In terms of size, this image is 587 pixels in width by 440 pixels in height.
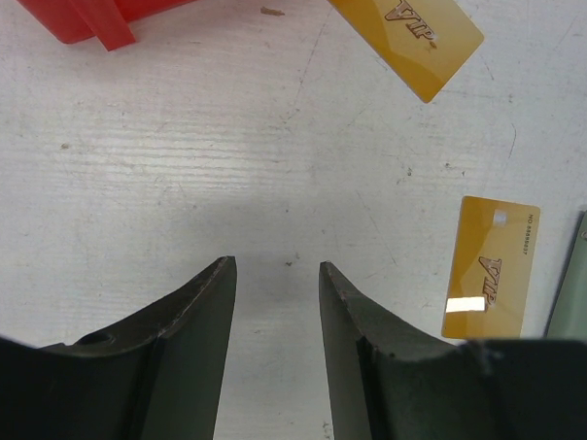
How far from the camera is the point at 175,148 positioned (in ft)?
0.631

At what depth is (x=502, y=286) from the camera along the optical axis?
0.231m

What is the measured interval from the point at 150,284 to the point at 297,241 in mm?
80

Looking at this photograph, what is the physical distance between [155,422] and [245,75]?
6.73 inches

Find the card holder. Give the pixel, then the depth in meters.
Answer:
[572, 288], 0.231 meters

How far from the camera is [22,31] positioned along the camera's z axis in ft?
0.580

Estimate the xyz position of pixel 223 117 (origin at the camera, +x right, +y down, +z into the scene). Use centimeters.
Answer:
(-3.6, -5.3, 19.6)

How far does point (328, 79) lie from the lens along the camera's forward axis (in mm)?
205

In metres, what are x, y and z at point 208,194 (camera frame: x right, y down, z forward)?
(-0.044, -0.013, 0.197)

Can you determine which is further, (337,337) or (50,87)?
(50,87)

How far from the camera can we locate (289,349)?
209 mm

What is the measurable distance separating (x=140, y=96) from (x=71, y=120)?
0.114ft

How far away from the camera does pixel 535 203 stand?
9.15 inches

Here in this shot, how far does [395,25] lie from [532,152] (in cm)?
11.1

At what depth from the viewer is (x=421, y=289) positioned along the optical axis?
8.72 inches

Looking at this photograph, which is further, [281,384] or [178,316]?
[281,384]

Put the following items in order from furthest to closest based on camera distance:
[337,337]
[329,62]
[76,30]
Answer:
1. [329,62]
2. [76,30]
3. [337,337]

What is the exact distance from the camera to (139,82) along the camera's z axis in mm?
188

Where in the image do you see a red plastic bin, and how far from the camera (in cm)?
(106,7), 14.5 cm
